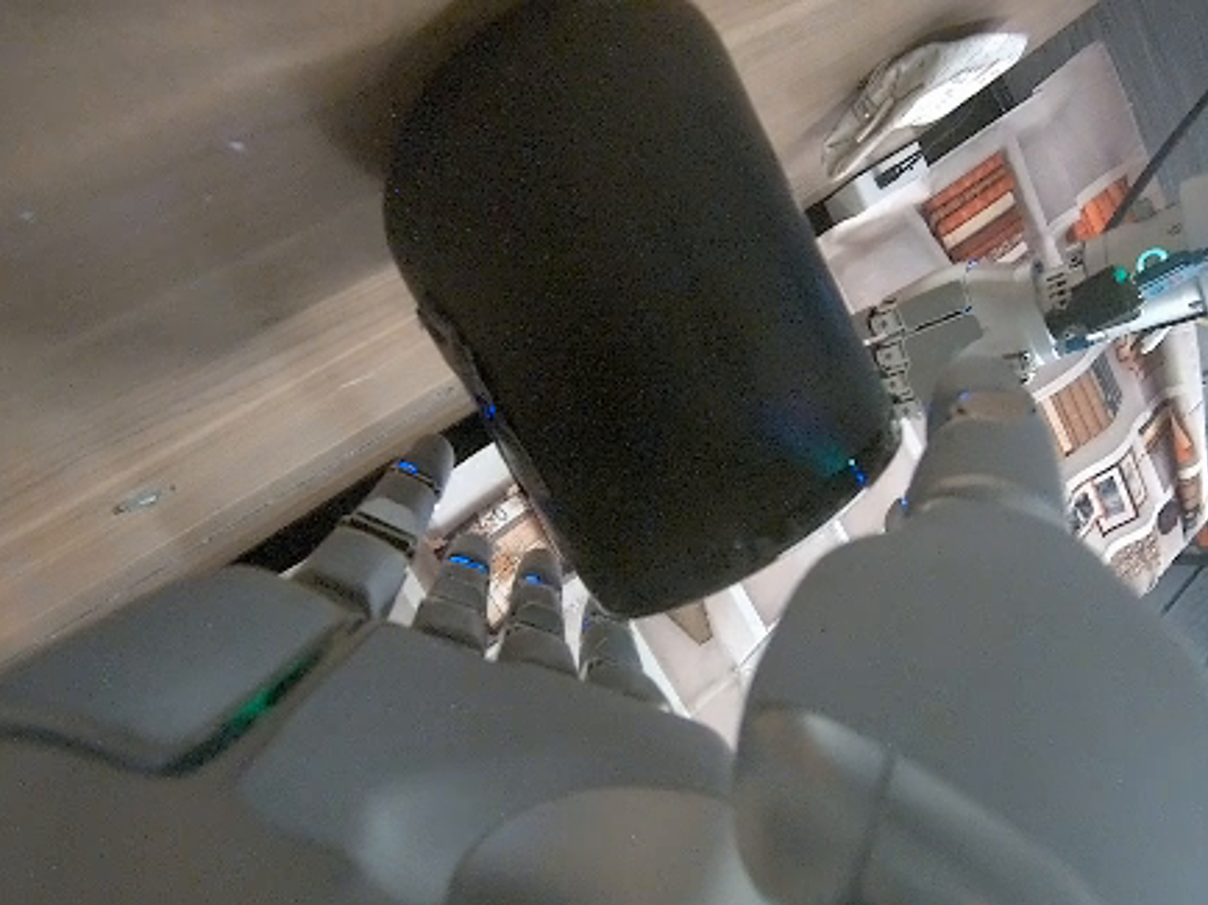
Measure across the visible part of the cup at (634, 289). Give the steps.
Actual size ≈ 8.2 cm
Edge pixels: (463, 378), (797, 206)
Size in pixels = √((797 − 463)² + (378 − 206)²) = 376 px
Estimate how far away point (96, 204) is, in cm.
10.5
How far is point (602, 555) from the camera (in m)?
0.141
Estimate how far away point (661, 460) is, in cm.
12.8
